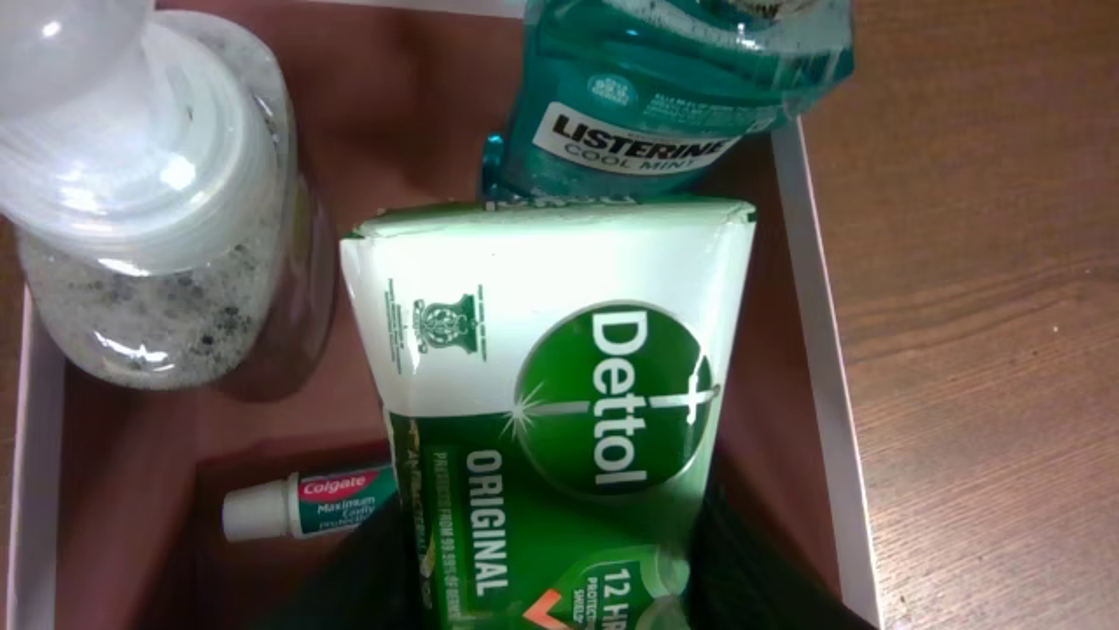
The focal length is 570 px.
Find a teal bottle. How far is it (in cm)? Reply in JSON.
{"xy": [661, 77], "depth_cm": 12.2}
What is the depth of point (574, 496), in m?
0.074
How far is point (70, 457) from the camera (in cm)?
12.0
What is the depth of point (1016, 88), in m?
0.335
